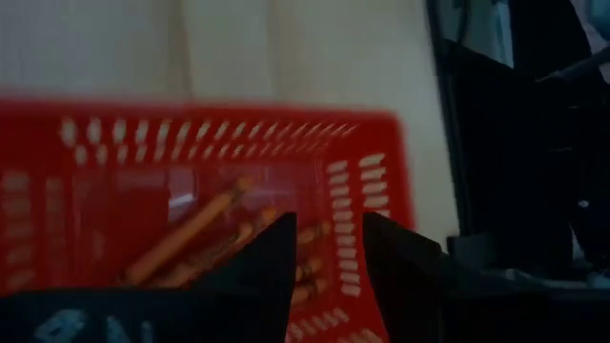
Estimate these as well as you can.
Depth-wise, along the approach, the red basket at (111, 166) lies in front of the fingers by 3.3 centimetres.
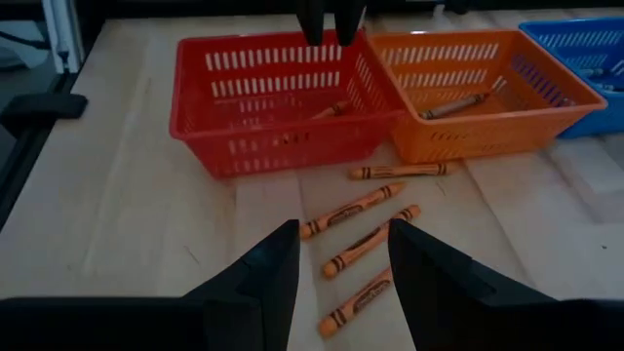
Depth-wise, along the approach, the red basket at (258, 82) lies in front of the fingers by 20.1 centimetres.
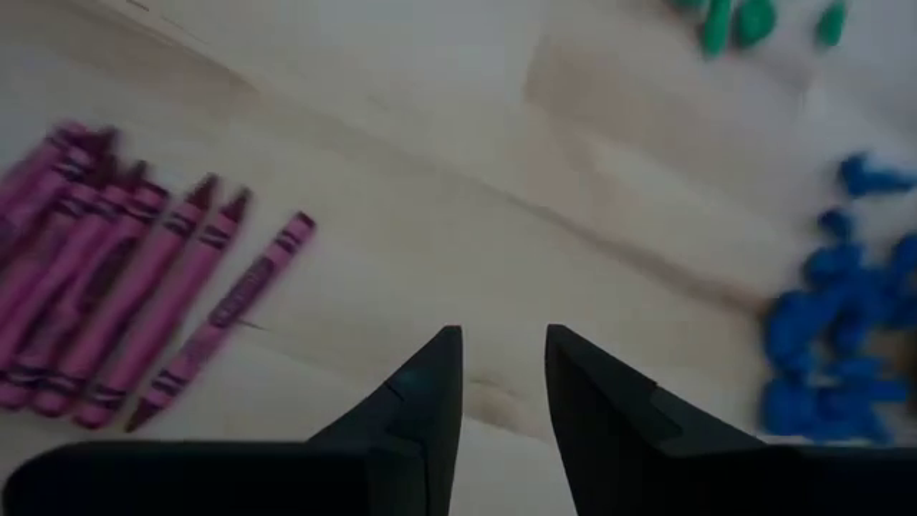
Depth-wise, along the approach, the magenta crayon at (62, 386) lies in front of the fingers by 2.9 centimetres.
